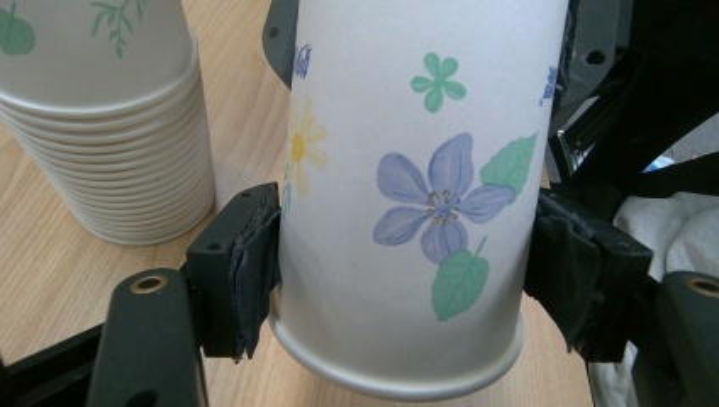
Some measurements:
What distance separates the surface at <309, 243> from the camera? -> It's about 0.077 metres away.
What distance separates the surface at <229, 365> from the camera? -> It's about 0.172 metres away.
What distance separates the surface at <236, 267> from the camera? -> It's about 0.072 metres away.
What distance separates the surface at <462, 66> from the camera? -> It's about 0.062 metres away.
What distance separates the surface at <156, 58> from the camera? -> It's about 0.122 metres away.
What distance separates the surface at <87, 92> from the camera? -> It's about 0.114 metres away.
